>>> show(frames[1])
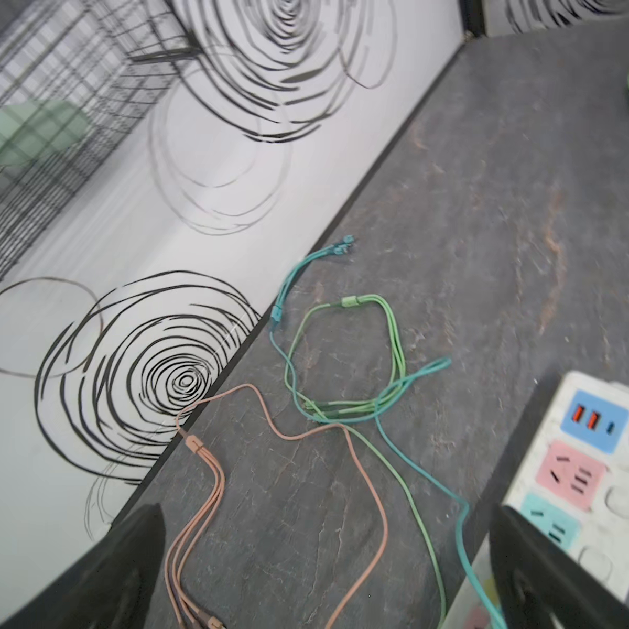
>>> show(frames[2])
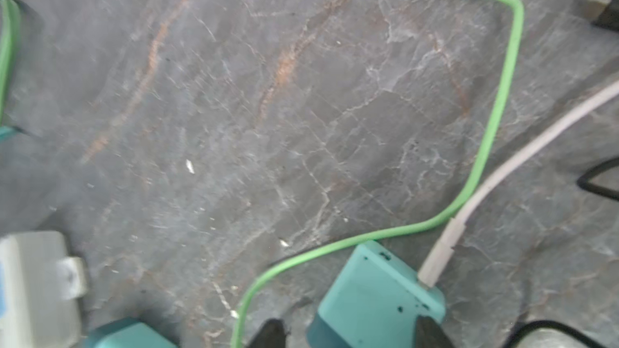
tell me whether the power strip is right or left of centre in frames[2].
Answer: left
